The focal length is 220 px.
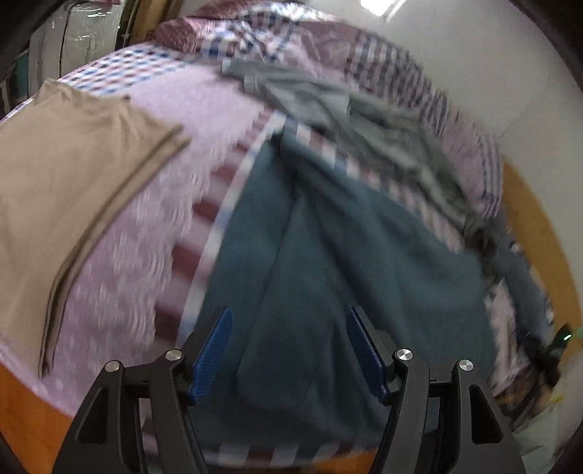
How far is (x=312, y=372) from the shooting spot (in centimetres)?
15.5

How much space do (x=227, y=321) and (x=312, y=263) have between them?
9.4 cm

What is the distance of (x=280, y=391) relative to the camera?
143 millimetres

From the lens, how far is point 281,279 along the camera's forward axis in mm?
169

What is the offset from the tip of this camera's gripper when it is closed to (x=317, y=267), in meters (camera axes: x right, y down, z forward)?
(0.026, -0.023, 0.054)

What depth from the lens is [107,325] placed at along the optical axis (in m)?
0.112

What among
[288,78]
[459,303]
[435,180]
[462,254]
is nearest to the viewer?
[459,303]

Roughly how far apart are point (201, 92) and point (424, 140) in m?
0.691

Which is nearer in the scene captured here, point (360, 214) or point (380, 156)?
point (360, 214)

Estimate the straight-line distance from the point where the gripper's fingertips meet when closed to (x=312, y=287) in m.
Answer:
0.049

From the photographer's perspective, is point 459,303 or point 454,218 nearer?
point 459,303

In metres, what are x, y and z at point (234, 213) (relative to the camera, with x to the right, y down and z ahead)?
(-0.044, -0.033, 0.182)

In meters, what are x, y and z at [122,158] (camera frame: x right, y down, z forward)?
(-0.142, -0.082, 0.143)

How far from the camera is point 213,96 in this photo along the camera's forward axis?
306mm

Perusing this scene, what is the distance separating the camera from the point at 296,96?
1.318 feet

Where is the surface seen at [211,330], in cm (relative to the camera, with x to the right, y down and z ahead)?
(-3.3, 3.4, 9.0)

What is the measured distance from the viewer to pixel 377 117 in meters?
0.525

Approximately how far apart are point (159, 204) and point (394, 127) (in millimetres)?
661

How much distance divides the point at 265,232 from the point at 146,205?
0.101 metres

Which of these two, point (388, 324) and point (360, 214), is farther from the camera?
point (360, 214)

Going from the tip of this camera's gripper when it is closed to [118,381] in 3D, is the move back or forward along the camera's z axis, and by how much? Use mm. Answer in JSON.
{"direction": "back", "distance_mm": 77}

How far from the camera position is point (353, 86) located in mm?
533

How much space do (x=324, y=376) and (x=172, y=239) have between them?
157mm

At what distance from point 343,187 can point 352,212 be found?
27mm

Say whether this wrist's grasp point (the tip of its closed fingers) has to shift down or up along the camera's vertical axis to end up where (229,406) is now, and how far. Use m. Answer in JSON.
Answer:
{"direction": "down", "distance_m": 0.078}

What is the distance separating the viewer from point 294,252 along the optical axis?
7.14 inches

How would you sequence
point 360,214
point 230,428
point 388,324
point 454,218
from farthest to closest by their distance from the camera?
point 454,218 > point 360,214 > point 388,324 > point 230,428
